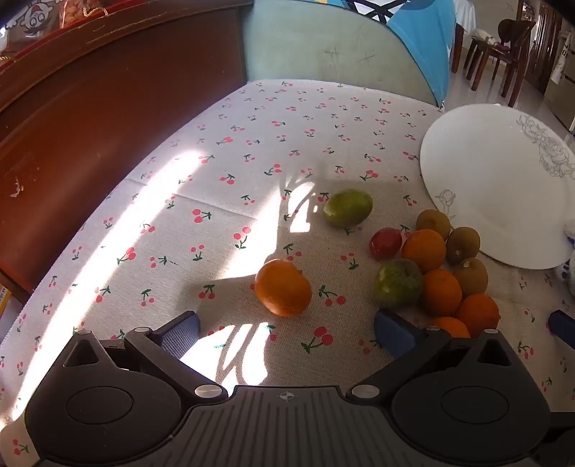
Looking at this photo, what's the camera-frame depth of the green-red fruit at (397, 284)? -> About 0.136 m.
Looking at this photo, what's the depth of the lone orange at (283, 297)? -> About 0.136 m.
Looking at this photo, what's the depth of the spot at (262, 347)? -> About 0.141 m.
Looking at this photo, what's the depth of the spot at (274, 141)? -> About 0.260 m.
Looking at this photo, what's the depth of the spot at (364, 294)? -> About 0.159 m.
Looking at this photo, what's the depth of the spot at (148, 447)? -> About 0.037 m.
